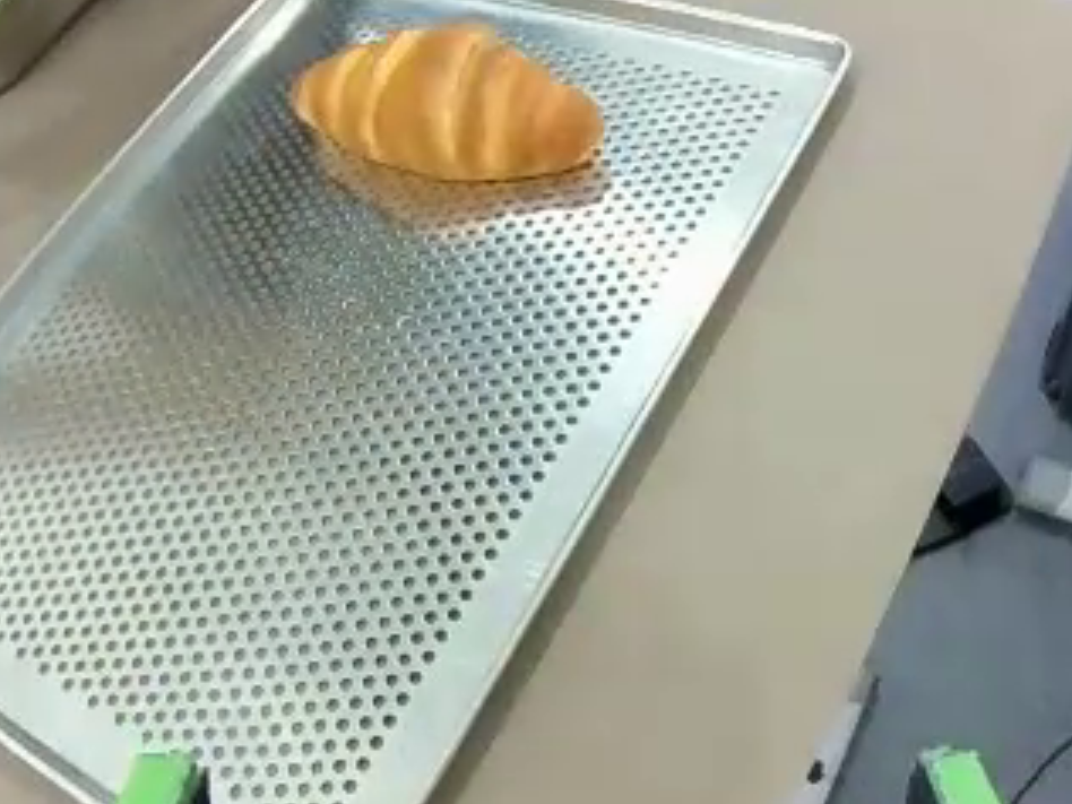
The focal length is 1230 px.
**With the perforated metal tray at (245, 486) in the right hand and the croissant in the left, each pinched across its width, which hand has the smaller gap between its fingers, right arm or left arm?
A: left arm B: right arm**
A

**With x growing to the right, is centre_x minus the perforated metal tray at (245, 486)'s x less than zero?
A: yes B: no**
B

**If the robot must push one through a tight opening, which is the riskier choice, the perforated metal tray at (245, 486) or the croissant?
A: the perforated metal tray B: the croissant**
A

